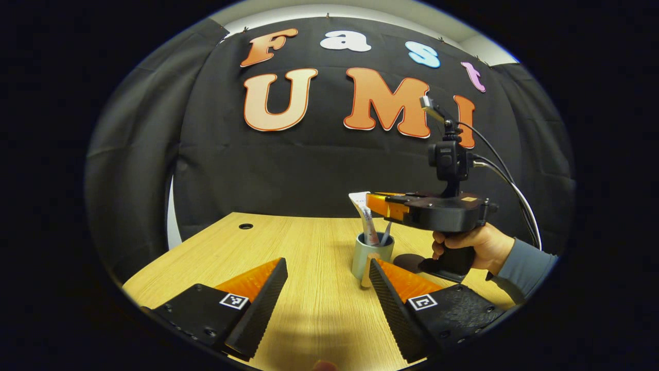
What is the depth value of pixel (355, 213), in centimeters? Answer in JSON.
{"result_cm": 71.7}
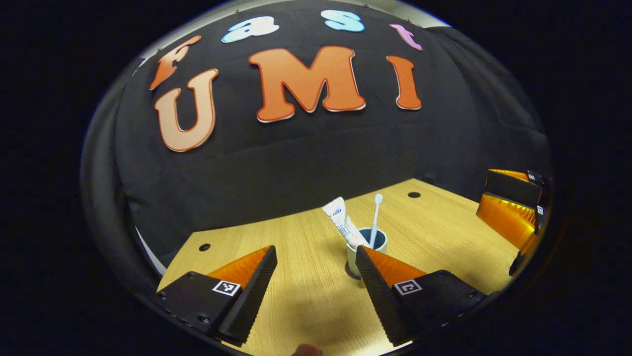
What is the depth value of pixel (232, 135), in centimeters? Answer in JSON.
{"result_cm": 46.8}
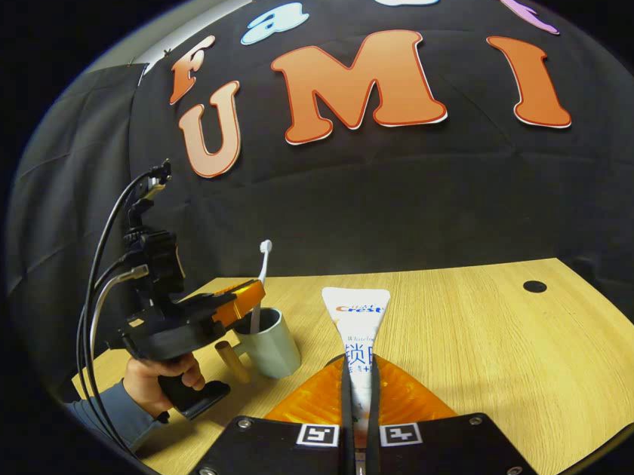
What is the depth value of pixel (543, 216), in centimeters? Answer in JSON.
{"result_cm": 34.7}
